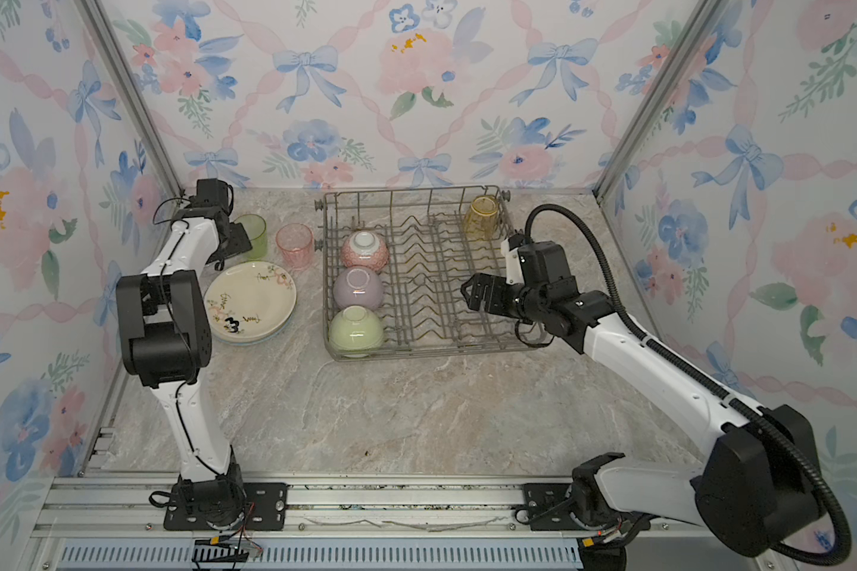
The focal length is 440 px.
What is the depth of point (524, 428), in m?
0.843
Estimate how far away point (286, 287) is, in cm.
99.7
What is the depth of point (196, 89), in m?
1.026
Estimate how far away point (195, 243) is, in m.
0.644
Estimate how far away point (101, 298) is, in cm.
91.7
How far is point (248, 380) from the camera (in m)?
0.893
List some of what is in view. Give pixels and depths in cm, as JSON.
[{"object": "pink glass tumbler", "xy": [293, 240], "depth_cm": 103.9}, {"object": "watermelon plate blue rim", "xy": [265, 340], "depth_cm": 91.5}, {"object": "cream flamingo plate", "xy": [242, 300], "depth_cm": 97.9}, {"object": "grey wire dish rack", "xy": [433, 236], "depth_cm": 113.8}, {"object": "lilac ceramic bowl", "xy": [352, 286], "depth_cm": 95.1}, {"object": "amber glass tumbler", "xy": [481, 218], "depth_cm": 107.3}]
